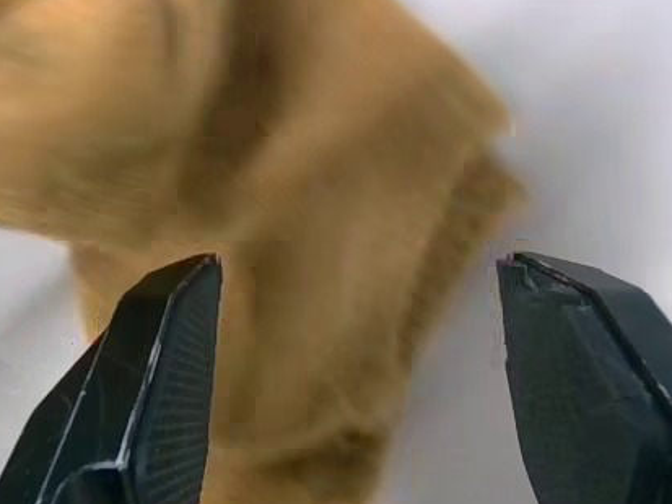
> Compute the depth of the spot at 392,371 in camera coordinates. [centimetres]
11.8 cm
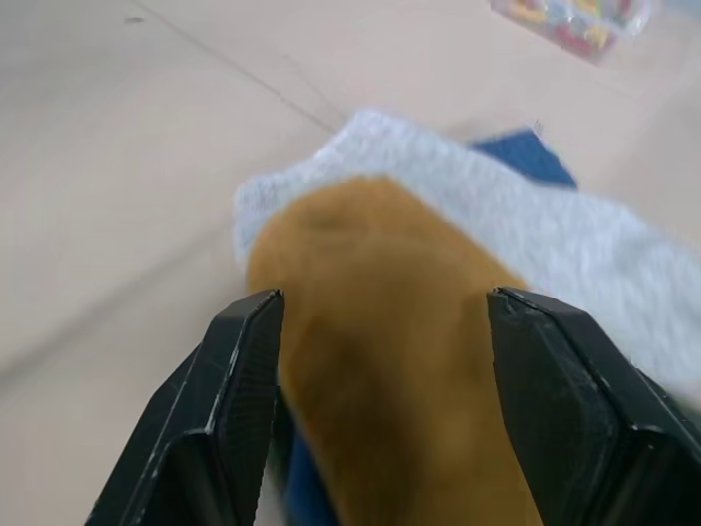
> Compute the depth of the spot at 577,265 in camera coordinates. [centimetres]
14.8 cm
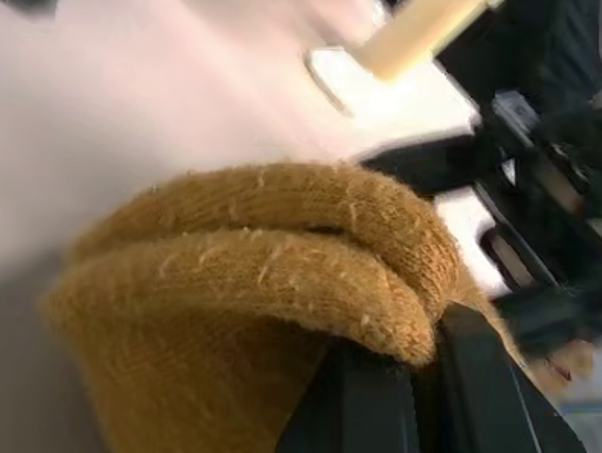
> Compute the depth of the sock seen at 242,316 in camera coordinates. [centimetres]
8.0 cm
